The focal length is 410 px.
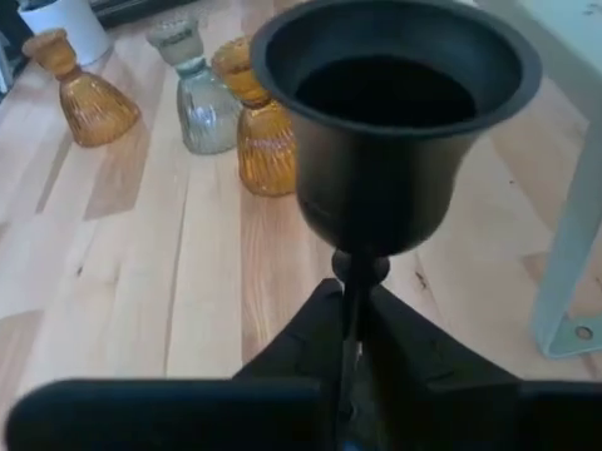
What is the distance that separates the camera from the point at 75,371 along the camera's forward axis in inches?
9.22

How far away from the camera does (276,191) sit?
278 mm

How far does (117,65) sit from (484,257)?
1.551 feet

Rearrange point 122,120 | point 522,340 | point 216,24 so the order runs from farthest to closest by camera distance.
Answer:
point 216,24, point 122,120, point 522,340

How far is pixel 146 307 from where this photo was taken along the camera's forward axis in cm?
25.0

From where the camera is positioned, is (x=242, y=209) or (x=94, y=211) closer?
(x=242, y=209)

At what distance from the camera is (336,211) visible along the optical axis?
0.076 meters

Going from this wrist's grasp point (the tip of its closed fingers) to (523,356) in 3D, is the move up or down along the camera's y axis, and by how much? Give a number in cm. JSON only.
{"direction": "down", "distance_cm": 3.9}

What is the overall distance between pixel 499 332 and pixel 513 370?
0.018 metres

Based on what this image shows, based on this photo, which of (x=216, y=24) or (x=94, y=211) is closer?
(x=94, y=211)

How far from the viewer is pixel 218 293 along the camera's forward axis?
24.3 cm

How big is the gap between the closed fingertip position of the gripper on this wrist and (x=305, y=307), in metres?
0.026

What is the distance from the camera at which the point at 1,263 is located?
31.2 cm

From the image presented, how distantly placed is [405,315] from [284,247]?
0.570 feet

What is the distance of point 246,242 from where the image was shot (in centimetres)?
26.3

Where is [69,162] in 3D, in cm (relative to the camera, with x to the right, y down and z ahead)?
(-21.2, -5.8, 38.1)

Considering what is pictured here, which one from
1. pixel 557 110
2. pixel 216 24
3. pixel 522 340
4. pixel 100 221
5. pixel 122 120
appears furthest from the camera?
pixel 216 24

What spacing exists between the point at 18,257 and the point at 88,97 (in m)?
0.156

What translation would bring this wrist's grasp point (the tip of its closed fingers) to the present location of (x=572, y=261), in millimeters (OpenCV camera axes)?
(69, -8, 12)

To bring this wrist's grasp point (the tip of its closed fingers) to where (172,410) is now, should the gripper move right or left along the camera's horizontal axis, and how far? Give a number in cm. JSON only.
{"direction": "left", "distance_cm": 2.5}

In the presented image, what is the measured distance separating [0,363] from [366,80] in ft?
0.920

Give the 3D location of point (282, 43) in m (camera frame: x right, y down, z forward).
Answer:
(-0.003, -0.033, 0.075)

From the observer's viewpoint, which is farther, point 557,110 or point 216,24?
point 216,24

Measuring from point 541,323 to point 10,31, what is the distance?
0.699m

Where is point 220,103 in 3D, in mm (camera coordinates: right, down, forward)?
(-63, -95, 321)

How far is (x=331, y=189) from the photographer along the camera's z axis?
0.073 m

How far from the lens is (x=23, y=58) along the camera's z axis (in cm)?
57.2
